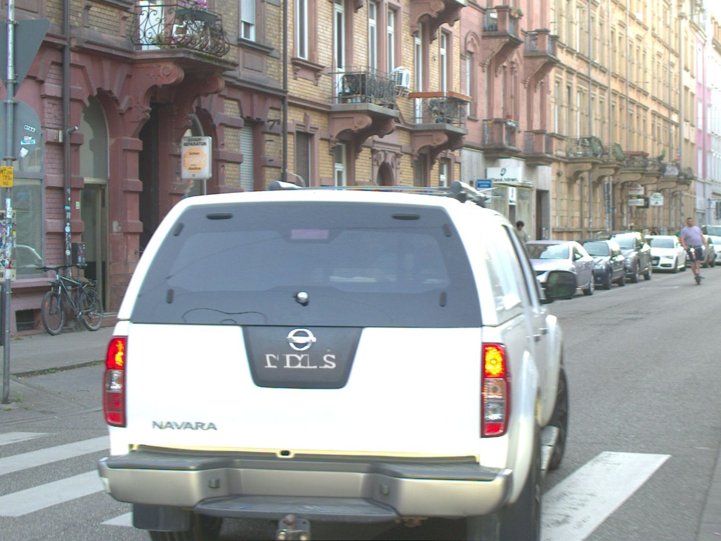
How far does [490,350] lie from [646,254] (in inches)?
1707

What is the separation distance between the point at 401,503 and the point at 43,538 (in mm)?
2512

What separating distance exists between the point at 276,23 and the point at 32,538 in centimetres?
2502

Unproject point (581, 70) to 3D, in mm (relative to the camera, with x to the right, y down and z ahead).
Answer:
(8938, -8031, 62398)

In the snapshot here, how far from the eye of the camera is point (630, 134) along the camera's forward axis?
244 ft

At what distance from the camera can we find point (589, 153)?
208ft

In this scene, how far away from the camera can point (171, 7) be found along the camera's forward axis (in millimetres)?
27430

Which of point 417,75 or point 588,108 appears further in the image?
point 588,108

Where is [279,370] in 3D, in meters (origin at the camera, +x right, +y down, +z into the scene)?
(-0.33, 0.40, 6.20)

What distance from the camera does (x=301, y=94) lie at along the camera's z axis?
32851 millimetres

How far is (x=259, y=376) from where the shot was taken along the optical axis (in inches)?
248

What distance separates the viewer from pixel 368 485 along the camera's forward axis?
617 cm

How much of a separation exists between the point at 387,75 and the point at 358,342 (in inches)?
1322

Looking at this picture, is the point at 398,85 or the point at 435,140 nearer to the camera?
the point at 398,85

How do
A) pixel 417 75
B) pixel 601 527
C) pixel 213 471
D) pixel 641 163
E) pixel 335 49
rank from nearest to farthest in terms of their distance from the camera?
pixel 213 471 < pixel 601 527 < pixel 335 49 < pixel 417 75 < pixel 641 163

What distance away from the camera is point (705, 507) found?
9028 mm

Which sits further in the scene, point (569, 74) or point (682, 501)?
point (569, 74)

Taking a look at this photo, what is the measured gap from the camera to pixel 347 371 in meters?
6.18

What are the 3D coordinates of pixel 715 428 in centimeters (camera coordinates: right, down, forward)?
(291, 129, 1270)

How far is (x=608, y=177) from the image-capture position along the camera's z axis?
6741 centimetres

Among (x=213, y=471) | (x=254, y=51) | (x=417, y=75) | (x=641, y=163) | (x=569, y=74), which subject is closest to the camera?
(x=213, y=471)

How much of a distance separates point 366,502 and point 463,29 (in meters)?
40.3

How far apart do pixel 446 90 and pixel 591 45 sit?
25561mm
